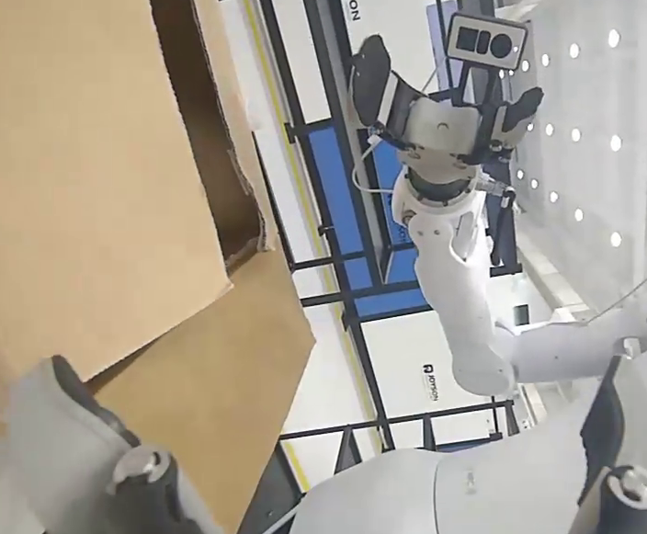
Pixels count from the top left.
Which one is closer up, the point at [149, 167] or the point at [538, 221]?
the point at [149, 167]
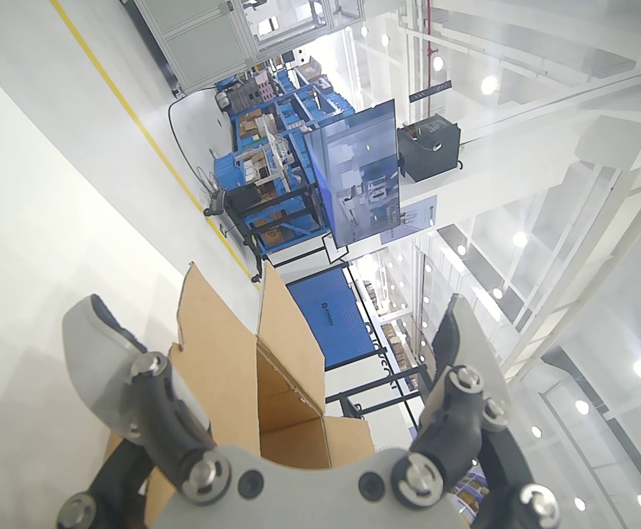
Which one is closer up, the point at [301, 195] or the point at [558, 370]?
the point at [301, 195]
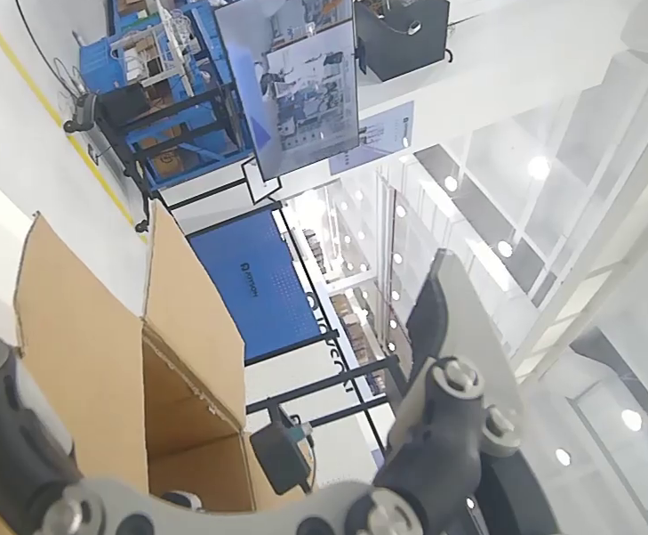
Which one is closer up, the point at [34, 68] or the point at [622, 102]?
the point at [34, 68]
